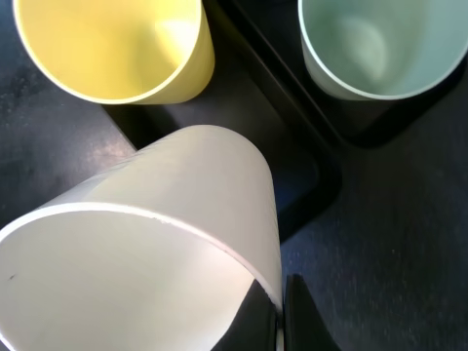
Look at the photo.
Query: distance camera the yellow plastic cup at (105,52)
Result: The yellow plastic cup at (105,52) lies at roughly 6.9 inches from the camera.
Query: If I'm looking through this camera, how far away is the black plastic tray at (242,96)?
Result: The black plastic tray at (242,96) lies at roughly 8.4 inches from the camera.
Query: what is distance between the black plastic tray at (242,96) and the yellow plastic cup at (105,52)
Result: The vector from the black plastic tray at (242,96) to the yellow plastic cup at (105,52) has a length of 3.2 inches.
